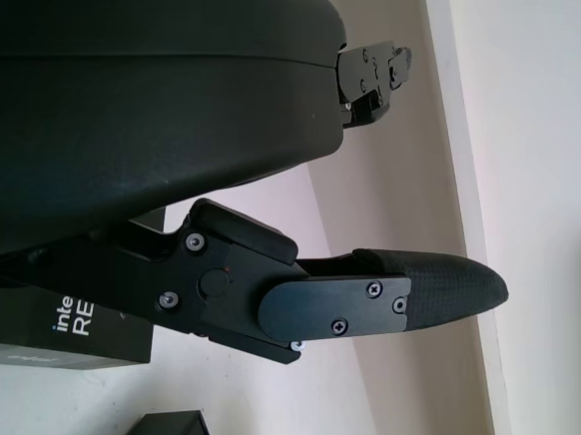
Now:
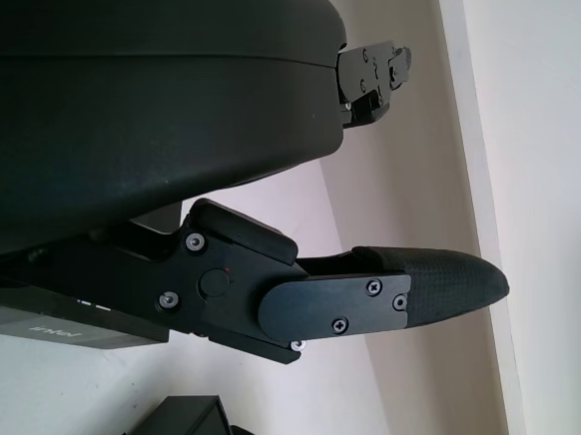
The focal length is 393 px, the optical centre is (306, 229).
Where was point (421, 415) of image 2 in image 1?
[409, 418]
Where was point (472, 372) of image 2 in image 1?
[459, 375]
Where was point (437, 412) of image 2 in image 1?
[425, 414]
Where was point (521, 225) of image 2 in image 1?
[507, 230]
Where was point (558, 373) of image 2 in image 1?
[543, 375]
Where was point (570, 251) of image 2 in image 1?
[555, 256]
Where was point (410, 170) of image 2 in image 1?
[398, 174]
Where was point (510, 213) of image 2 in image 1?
[497, 217]
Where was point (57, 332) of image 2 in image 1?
[34, 359]
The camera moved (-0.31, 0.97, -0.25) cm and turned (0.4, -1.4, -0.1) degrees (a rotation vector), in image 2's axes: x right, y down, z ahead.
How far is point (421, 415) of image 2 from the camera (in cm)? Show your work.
In image 1: (409, 418)
Lens distortion: small
Without the rotation = (409, 418) rotated by (-0.4, 1.4, 0.1) degrees = (419, 423)
Disparity in y = 423 - 415 = 8 px, too small to triangulate
Depth by eye ≈ 54.8 cm
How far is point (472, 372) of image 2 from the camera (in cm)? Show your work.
In image 1: (459, 375)
Lens distortion: small
Without the rotation = (459, 375) rotated by (-0.4, 1.4, 0.1) degrees = (470, 380)
Disparity in y = 380 - 372 = 8 px, too small to triangulate
Depth by eye ≈ 51.6 cm
